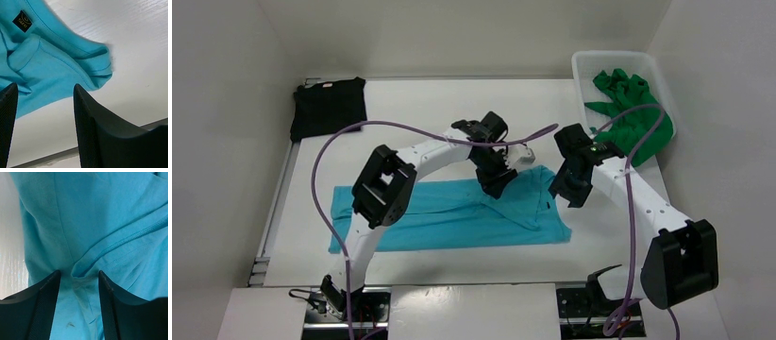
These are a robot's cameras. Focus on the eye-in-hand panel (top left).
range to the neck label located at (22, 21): 20.5 centimetres
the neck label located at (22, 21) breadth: 1.5 centimetres
